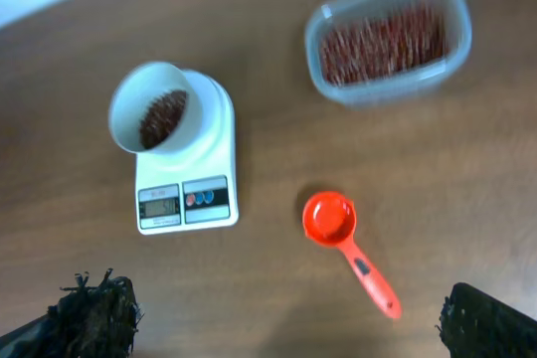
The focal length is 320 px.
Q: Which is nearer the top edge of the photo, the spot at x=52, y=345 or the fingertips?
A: the fingertips
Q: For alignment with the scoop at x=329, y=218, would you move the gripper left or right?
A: right
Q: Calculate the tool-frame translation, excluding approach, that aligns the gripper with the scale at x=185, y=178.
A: left 14.9 centimeters; down 10.9 centimeters
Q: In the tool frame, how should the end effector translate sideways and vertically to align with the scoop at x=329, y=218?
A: right 3.8 centimeters; down 12.3 centimeters
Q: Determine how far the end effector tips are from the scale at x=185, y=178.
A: 37.0 centimeters
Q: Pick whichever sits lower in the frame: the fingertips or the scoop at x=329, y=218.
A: the fingertips
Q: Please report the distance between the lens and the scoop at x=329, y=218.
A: 36.8 centimeters
